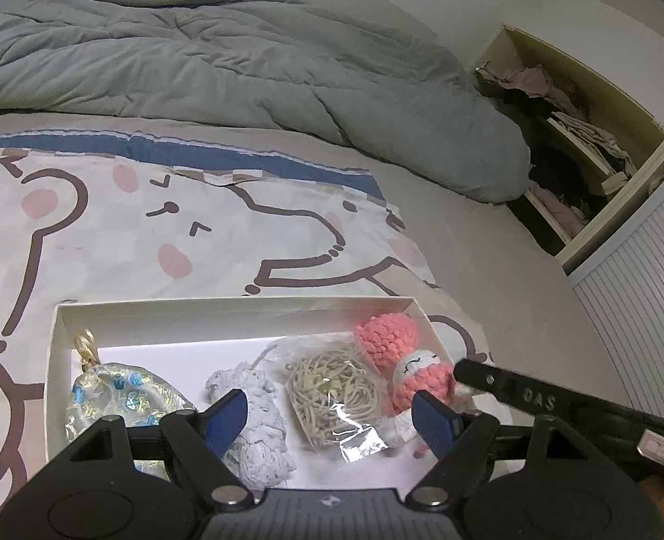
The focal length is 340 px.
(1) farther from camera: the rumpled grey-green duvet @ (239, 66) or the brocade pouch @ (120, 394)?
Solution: The rumpled grey-green duvet
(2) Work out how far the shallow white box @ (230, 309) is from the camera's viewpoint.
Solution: 24.1 centimetres
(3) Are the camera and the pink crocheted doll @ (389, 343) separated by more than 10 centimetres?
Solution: Yes
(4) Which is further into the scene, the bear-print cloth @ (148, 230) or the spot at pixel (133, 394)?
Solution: The bear-print cloth @ (148, 230)
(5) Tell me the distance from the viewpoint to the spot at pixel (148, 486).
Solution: 5.2 centimetres
